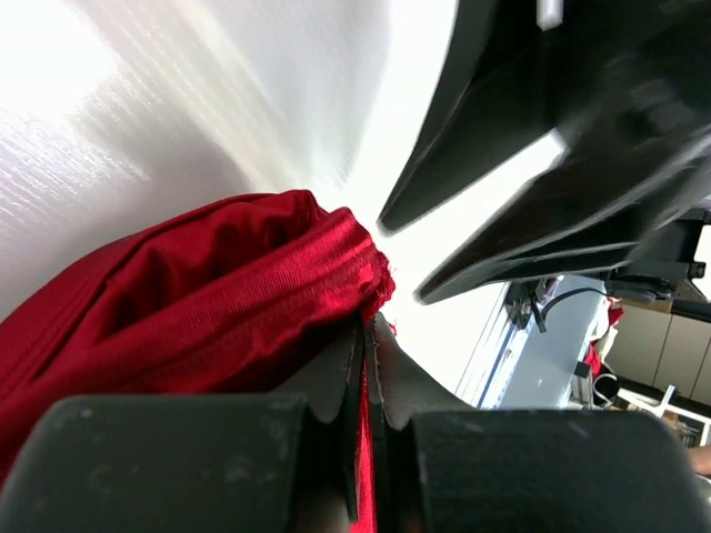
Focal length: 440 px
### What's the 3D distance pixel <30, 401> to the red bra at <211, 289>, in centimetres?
4.5 cm.

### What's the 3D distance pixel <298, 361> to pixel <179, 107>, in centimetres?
8.6 cm.

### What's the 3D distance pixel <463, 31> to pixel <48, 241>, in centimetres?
13.1 cm.

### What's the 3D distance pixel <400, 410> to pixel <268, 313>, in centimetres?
4.8 cm.

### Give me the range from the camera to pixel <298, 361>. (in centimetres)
11.5 cm.

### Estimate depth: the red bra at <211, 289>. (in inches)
4.0 in.

